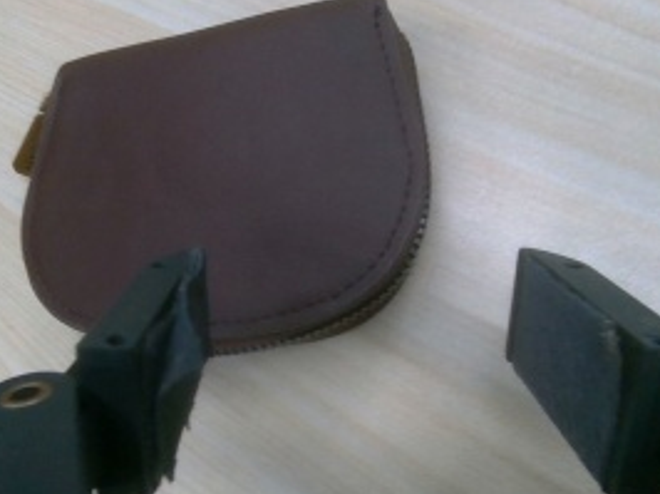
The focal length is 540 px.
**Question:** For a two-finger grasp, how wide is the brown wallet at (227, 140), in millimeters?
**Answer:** 115 mm.

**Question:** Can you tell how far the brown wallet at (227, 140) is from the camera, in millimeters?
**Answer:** 144 mm.

